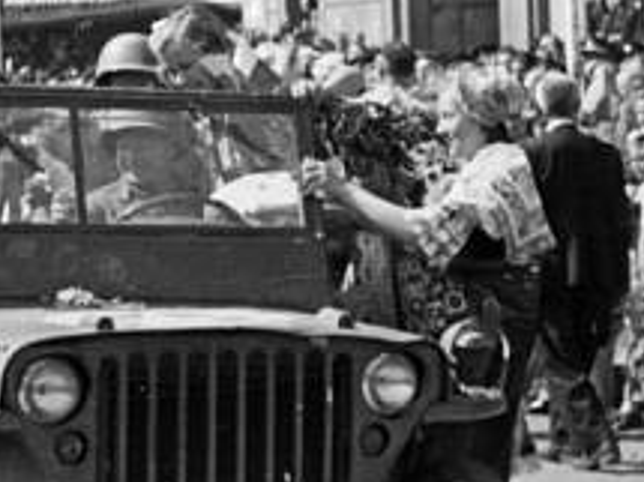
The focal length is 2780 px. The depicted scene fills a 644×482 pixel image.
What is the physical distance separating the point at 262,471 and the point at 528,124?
29.8 feet

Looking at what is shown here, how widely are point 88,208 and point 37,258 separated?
0.71 ft

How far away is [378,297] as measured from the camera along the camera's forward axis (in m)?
8.76

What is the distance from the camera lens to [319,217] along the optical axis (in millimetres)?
8228

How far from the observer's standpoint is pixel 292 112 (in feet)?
27.3

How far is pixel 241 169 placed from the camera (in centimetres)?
823

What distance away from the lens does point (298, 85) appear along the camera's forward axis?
29.0ft

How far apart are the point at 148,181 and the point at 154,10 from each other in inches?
1293

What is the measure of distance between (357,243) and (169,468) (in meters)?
2.02

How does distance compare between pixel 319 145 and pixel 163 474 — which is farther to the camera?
pixel 319 145

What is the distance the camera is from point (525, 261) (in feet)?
29.8

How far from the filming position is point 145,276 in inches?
311

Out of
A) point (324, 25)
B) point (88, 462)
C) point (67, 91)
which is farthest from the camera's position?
point (324, 25)

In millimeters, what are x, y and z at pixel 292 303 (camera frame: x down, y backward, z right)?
(181, -8032, -86)

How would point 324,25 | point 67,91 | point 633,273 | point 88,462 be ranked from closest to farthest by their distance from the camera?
point 88,462
point 67,91
point 633,273
point 324,25

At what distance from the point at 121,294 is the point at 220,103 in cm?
71

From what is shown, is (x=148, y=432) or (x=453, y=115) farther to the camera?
(x=453, y=115)

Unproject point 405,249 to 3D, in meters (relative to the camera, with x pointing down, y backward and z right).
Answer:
(0.03, -8.69, 0.26)

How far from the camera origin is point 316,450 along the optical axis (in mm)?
6861

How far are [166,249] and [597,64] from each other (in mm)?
11015

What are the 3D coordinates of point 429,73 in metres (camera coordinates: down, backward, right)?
(-1.16, -19.28, 0.75)

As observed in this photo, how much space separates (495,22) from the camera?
30.5 meters

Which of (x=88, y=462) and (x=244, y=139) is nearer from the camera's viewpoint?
(x=88, y=462)
